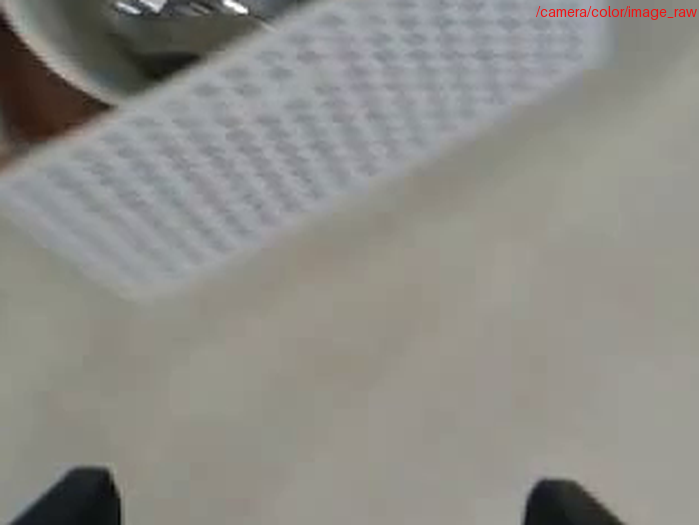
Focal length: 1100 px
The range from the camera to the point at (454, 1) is 32 centimeters.
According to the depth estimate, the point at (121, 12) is 32 centimeters from the camera.
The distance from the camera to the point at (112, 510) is 11 centimeters.
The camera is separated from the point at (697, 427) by 31 centimeters.
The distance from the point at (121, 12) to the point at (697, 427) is 20 centimeters.
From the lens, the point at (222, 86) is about 31 centimeters away.
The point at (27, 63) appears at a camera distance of 36 centimeters.
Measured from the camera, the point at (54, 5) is 33 centimeters away.
